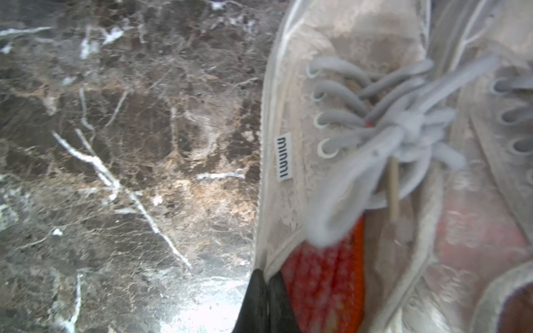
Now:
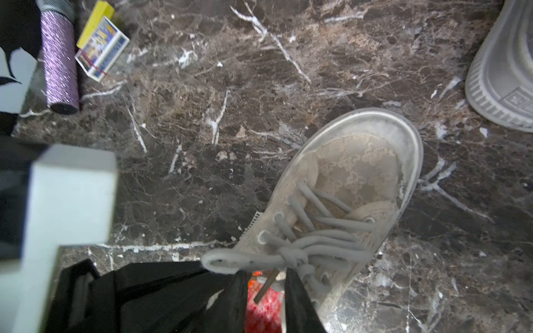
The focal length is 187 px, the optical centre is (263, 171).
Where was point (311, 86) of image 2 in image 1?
[191, 273]
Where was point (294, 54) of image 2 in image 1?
[164, 225]
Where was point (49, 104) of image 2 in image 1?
out of view
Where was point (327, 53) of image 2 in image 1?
[207, 227]
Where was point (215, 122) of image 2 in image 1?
[71, 323]
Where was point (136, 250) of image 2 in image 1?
out of view
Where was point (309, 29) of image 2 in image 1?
[178, 188]
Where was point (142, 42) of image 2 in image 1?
out of view
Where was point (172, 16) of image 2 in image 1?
out of view
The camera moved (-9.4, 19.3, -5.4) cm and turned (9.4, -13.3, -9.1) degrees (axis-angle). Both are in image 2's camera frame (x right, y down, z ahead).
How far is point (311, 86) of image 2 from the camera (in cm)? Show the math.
Match in image 1: (191, 273)
Lens distortion: small, but non-square pixels can throw off triangulation
Depth by eye ≈ 21.5 cm
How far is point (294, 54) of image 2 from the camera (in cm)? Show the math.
Match in image 1: (164, 225)
Lens distortion: small, but non-square pixels can throw off triangulation
Depth by eye ≈ 22.7 cm
